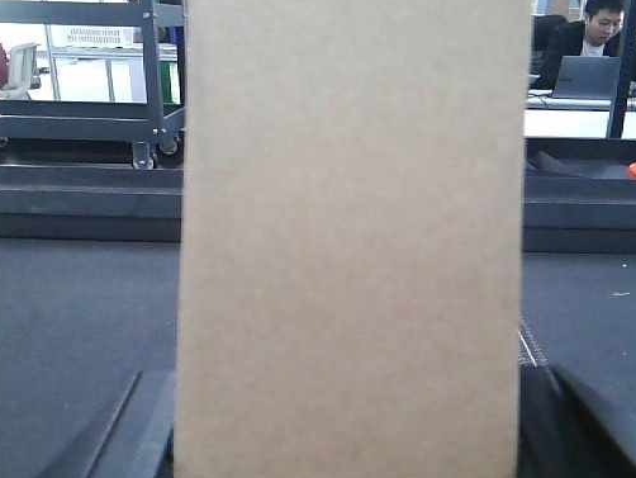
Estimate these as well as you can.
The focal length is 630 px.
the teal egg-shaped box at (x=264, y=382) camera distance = Not found
sensor-to-spot at (x=547, y=415) distance = 9.4cm
the spot at (x=414, y=307)–the spot at (x=255, y=468) distance = 3.3cm
estimated 3D distance, the cardboard box at (x=355, y=183) to the spot at (x=105, y=350) = 65.2cm
